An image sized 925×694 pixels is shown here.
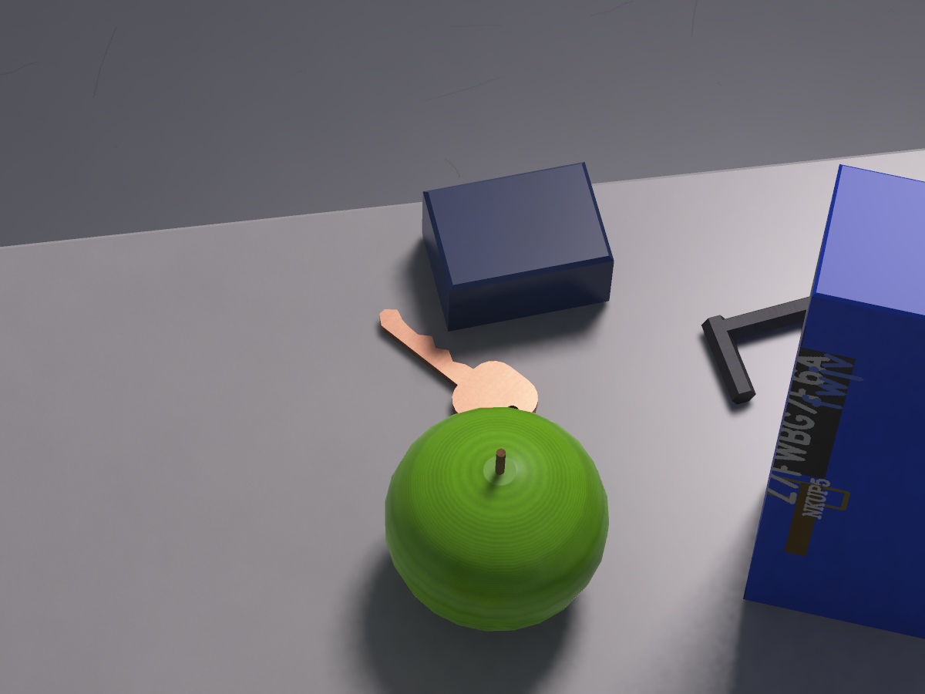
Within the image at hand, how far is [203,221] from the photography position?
1770 mm

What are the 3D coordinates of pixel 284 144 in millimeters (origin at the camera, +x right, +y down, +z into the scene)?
(-98, -112, 1796)

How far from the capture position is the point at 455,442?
2.849ft

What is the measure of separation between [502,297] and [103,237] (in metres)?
0.122

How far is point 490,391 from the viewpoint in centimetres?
93.3

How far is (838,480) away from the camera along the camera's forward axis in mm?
834

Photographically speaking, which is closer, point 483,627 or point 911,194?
point 911,194

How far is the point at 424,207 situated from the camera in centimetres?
94.6

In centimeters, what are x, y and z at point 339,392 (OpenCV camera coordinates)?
(-3.5, 1.3, 93.6)

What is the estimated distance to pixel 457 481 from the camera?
86.1 centimetres

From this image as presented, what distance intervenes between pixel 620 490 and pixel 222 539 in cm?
11.3

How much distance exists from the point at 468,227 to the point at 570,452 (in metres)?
0.093

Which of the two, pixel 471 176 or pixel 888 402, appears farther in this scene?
pixel 471 176

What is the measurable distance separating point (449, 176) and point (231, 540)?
891 mm

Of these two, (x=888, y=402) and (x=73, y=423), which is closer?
(x=888, y=402)

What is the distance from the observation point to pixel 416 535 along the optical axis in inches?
34.03

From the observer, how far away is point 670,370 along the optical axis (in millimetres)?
942
